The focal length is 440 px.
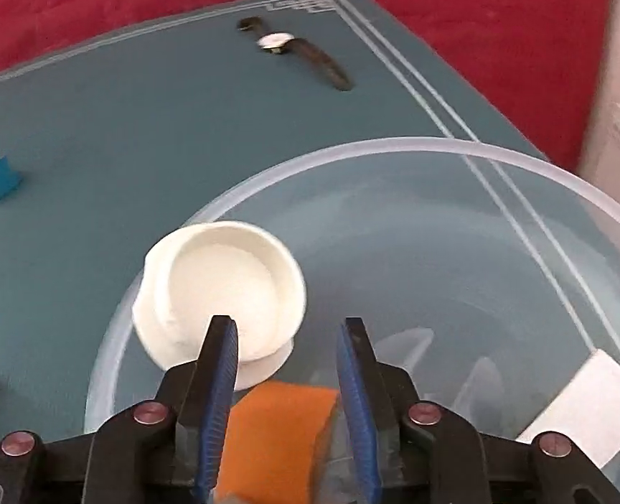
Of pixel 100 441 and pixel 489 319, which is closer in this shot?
pixel 100 441

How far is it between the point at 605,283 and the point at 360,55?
10.28 inches

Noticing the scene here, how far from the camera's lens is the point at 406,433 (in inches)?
3.01

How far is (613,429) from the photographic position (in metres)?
0.113

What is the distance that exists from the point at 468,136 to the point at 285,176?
0.131 metres

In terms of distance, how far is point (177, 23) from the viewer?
44.3cm

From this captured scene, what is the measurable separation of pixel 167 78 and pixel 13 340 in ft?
0.841

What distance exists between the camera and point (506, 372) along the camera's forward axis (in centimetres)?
15.9

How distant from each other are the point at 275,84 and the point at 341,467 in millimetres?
270

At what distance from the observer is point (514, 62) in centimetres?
59.2

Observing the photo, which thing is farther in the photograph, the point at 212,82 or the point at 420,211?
the point at 212,82

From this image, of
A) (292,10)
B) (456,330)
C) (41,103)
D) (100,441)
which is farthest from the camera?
(292,10)

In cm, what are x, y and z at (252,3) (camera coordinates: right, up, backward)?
(-6.3, 28.6, -45.6)

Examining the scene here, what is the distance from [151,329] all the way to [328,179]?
0.103m

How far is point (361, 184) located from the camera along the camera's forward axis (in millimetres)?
204

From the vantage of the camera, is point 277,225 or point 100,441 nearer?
point 100,441

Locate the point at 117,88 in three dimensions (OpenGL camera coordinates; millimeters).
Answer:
(-170, 144, -351)

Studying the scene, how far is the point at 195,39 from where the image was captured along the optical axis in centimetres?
40.4

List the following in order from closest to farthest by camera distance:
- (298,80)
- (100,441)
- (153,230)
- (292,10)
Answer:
(100,441) < (153,230) < (298,80) < (292,10)

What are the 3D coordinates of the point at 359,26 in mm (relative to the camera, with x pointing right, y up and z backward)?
(49, 209, -379)

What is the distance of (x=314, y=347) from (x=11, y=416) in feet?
0.461

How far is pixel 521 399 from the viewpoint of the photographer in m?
0.152

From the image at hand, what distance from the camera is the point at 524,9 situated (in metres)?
0.532
